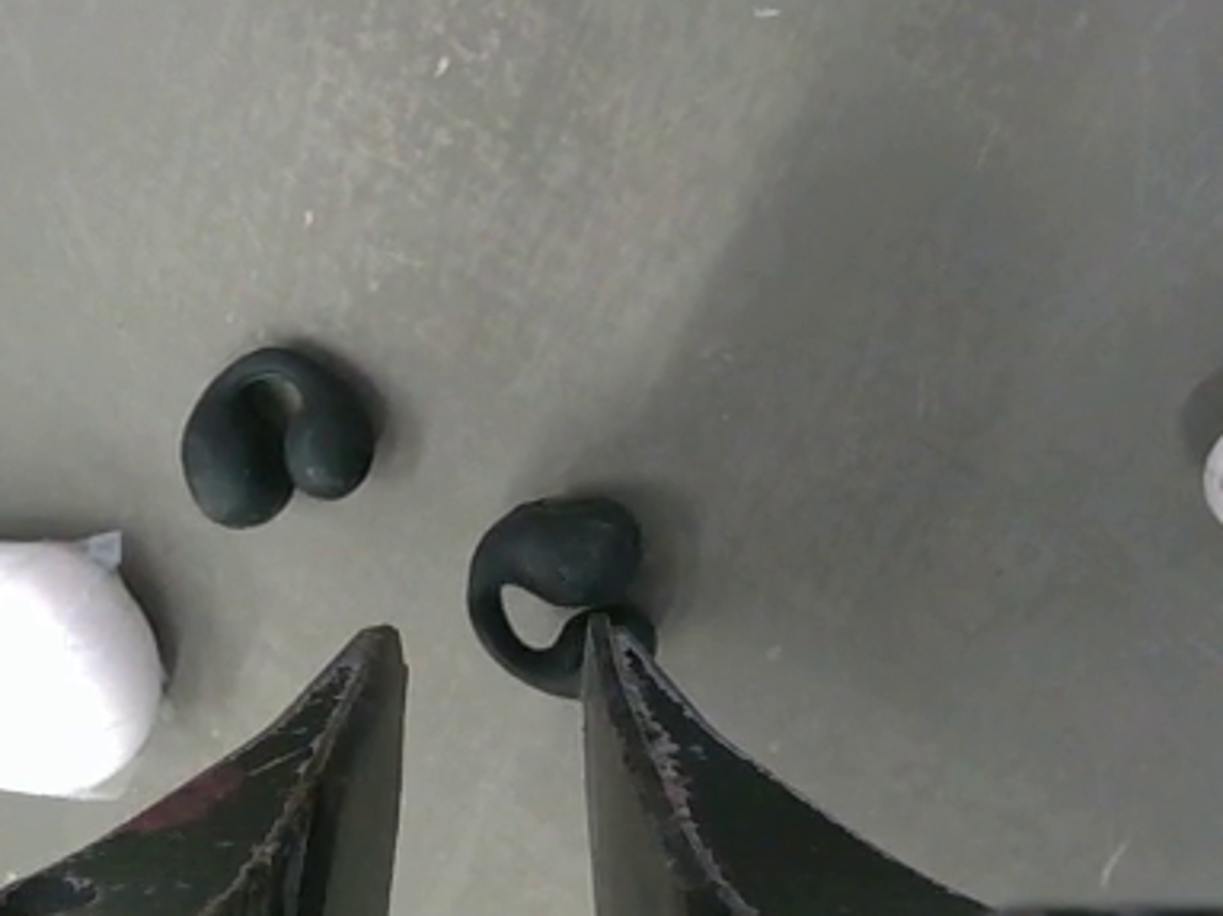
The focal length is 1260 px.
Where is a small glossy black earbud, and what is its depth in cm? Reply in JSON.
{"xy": [282, 422], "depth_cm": 17.0}
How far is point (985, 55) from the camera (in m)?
0.123
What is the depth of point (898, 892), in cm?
7.5
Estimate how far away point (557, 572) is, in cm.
15.4
